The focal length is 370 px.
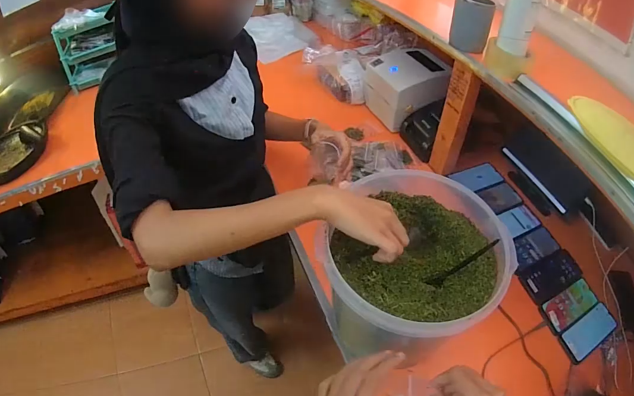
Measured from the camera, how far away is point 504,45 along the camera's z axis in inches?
23.29

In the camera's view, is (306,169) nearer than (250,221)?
No

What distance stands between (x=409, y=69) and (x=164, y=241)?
30.13 inches

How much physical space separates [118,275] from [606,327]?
169.2 centimetres

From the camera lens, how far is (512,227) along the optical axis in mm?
745

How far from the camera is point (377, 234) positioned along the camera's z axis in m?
0.410

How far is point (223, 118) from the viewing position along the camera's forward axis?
57.5cm

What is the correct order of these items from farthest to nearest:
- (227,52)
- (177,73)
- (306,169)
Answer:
(306,169) → (227,52) → (177,73)

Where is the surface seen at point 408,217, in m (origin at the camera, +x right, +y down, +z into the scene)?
(0.141, 0.029, 0.552)

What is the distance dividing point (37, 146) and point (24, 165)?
0.091 metres

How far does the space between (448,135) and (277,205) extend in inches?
20.88

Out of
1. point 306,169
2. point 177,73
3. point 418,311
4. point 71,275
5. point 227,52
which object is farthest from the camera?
point 71,275

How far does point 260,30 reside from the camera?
1375 millimetres

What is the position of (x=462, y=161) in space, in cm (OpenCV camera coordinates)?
(37.1, -9.5, 88.0)

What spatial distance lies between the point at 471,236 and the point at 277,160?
52.7 cm

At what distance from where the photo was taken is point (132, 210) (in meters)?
0.444

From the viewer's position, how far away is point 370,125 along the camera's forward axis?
3.413 ft

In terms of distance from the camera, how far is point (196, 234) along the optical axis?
0.418m

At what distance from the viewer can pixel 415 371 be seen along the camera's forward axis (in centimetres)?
53.9

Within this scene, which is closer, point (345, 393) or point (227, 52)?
point (345, 393)

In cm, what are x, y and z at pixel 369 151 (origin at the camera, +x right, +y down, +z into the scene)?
(12.6, -11.2, 87.0)

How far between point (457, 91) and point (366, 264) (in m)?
0.458

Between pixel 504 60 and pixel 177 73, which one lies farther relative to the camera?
pixel 504 60
